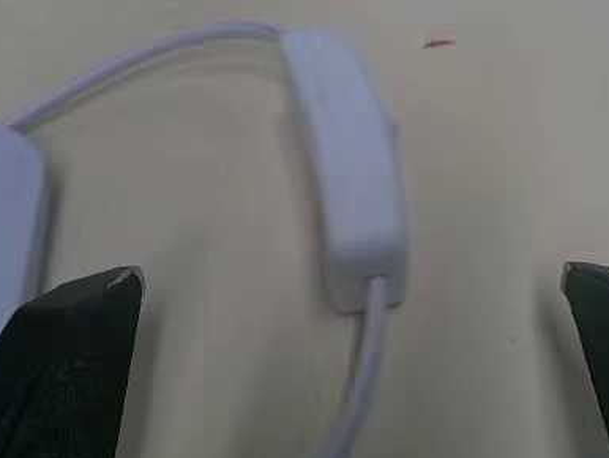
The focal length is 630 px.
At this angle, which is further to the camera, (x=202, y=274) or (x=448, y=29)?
(x=448, y=29)

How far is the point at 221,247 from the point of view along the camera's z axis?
0.425 ft

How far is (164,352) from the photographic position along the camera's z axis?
0.12 meters

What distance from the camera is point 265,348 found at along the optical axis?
0.12m

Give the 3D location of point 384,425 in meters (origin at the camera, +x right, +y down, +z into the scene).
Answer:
(0.014, 0.034, 0.107)

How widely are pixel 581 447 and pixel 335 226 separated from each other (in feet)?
0.18

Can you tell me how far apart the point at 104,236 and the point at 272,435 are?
0.192 ft

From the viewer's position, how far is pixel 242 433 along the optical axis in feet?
0.35

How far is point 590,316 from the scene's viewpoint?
0.09 m

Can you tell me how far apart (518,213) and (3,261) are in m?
0.10

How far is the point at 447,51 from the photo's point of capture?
15.6 cm

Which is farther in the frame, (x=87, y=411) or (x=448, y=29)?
(x=448, y=29)

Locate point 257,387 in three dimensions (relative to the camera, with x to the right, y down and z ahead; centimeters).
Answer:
(-0.8, 2.8, 11.2)

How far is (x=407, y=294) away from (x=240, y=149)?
52 mm

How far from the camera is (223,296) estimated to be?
4.84 inches

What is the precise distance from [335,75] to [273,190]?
29 mm

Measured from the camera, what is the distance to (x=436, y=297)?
11.9 cm

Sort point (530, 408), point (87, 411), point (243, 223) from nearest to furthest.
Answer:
point (87, 411)
point (530, 408)
point (243, 223)

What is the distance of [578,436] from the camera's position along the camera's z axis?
103mm

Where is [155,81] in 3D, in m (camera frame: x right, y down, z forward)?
(-0.038, -0.038, 0.160)

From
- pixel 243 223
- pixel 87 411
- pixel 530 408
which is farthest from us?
pixel 243 223

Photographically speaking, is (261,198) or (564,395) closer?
(564,395)

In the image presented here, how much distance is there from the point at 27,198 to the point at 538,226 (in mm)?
106
